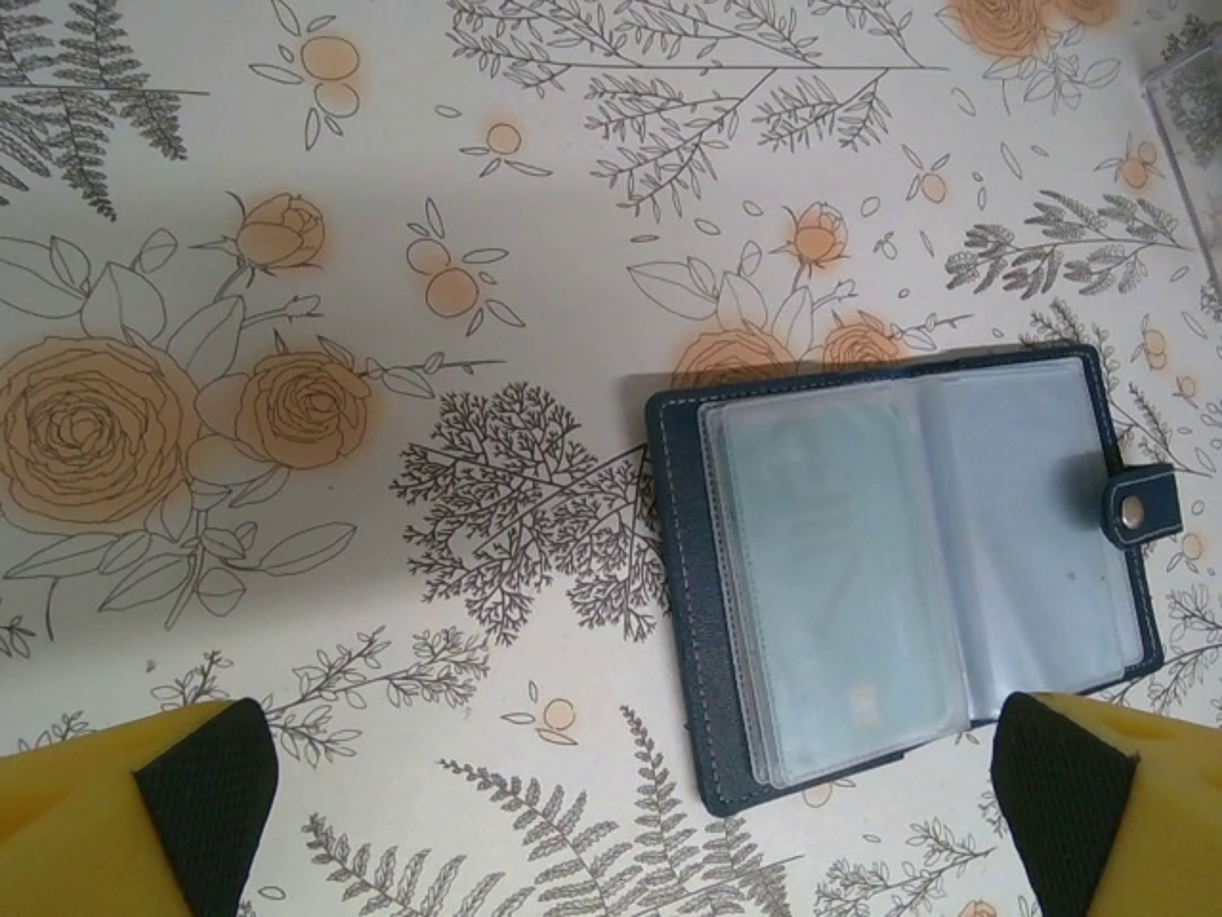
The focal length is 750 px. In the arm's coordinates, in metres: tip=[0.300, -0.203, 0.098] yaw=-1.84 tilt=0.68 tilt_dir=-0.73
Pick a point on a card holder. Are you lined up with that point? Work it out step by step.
Card holder: pixel (898, 575)
Spot straight below the gripper: (507, 660)
Error right in the image ≈ 0.102 m
Error up in the image ≈ 0.018 m
Image right, in the arm's axes = (cos(yaw), sin(yaw)) = (cos(-1.84), sin(-1.84)) = (-0.266, -0.964)
Image up, in the arm's axes = (-sin(yaw), cos(yaw)) = (0.964, -0.266)
Move = error right × image right + error up × image up = 0.102 × (-0.266, -0.964) + 0.018 × (0.964, -0.266) = (-0.010, -0.103) m
Goal = tip + move = (0.300, -0.203) + (-0.010, -0.103) = (0.290, -0.306) m
Distance to move = √((-0.010)² + (-0.103)²) = 0.103 m
Lined up (within 0.02 m)? 0.103 ≥ 0.02, so no
